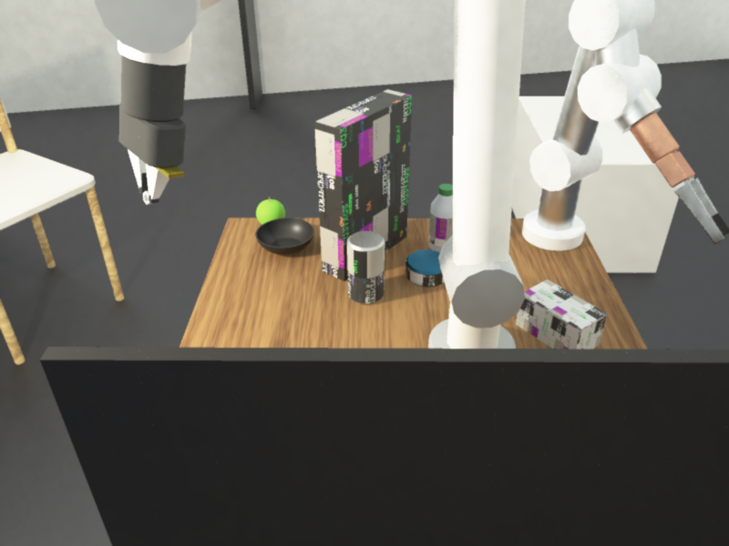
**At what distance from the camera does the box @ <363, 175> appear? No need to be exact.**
The box @ <363, 175> appears at a camera distance of 1.2 m.

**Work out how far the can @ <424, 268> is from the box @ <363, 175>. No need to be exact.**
The estimated distance from the box @ <363, 175> to the can @ <424, 268> is 0.2 m.

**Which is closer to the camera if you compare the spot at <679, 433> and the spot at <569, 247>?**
Looking at the spot at <679, 433> and the spot at <569, 247>, what sits nearer the lens is the spot at <679, 433>.

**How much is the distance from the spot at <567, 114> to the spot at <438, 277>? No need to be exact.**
Measured point to point, the spot at <567, 114> and the spot at <438, 277> are 0.4 m apart.

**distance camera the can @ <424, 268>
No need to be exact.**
The can @ <424, 268> is at a depth of 1.2 m.

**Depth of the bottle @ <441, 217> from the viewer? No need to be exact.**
The bottle @ <441, 217> is at a depth of 1.3 m.

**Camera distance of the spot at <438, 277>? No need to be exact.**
The spot at <438, 277> sits 1.2 m from the camera.

